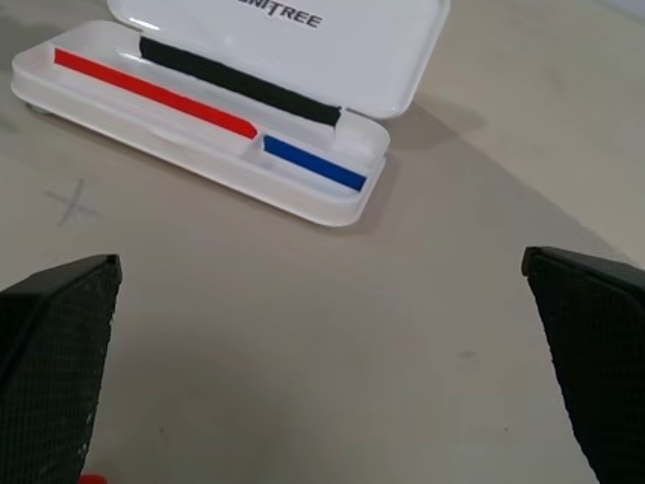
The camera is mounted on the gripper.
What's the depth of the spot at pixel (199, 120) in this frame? around 30.7 cm
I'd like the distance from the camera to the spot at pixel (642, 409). around 7.3 cm
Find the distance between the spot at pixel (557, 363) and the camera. around 9.4 cm
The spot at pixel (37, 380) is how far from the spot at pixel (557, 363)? around 7.4 cm
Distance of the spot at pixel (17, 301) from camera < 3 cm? no
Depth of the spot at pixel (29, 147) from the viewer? around 27.3 cm
